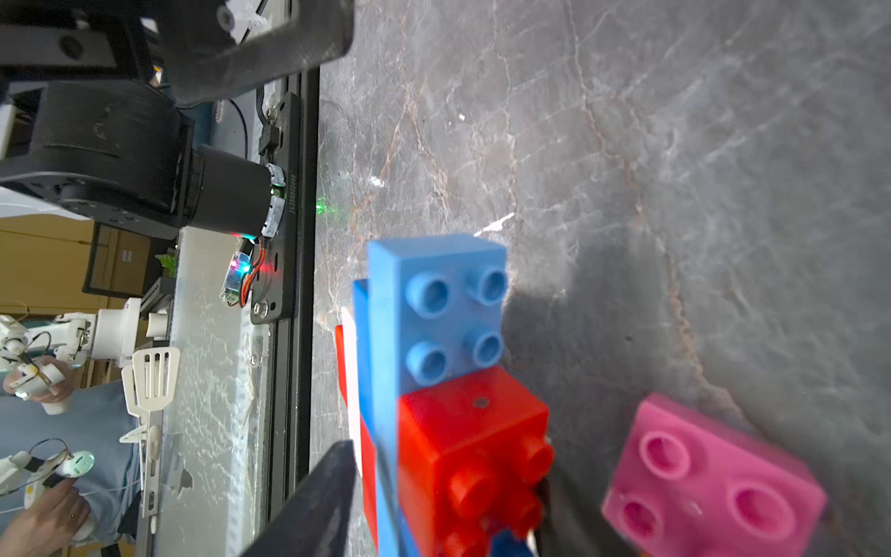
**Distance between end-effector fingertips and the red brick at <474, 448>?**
3.6 cm

